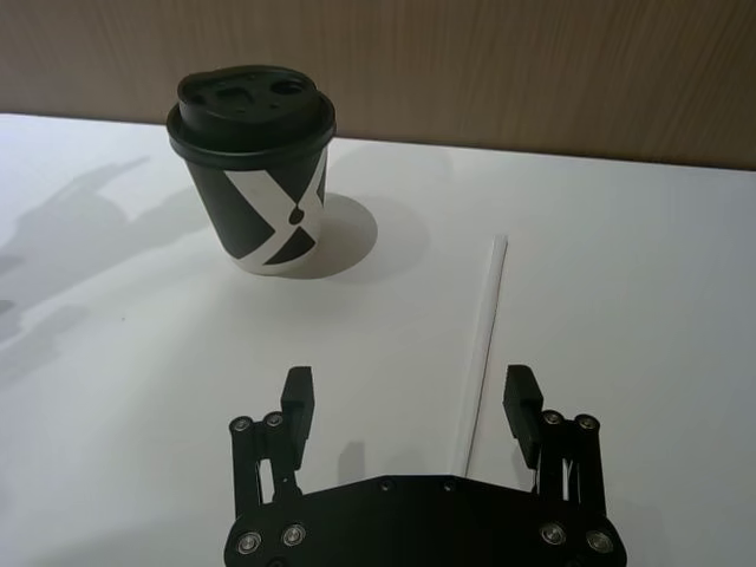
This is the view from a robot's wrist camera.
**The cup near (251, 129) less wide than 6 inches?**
Yep

